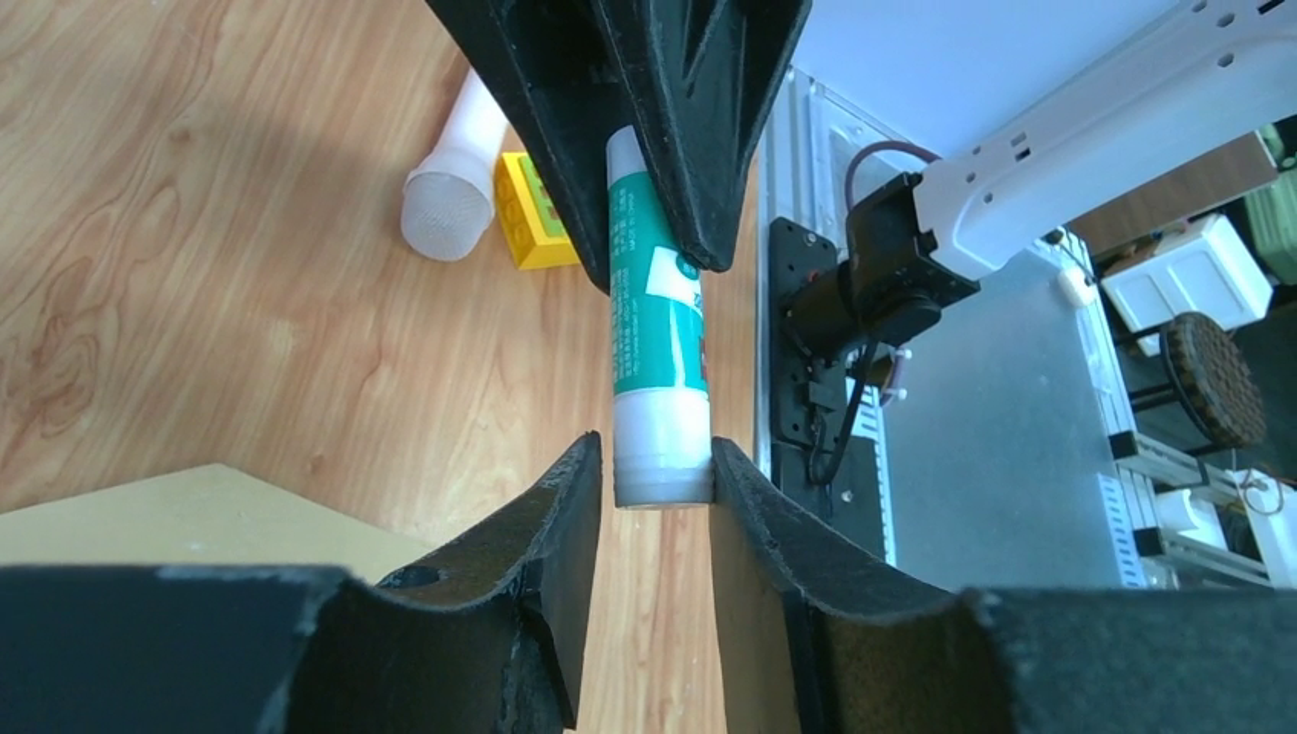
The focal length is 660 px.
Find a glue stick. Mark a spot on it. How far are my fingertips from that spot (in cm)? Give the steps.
Where the fingertips would meet: pixel (654, 451), depth ≈ 14.9 cm
Glue stick: pixel (659, 363), depth ≈ 12.6 cm
Forward = object depth − fingertip depth = 12.6 − 14.9 = -2.3 cm
Right of the fingertips ≈ 0.1 cm
Down from the fingertips ≈ -1.9 cm
Distance = √(forward² + right² + down²) = √((-2.3)² + 0.1² + (-1.9)²) = 3.0 cm
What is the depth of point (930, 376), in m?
0.60
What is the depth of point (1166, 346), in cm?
151.0
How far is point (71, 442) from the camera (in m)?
0.27
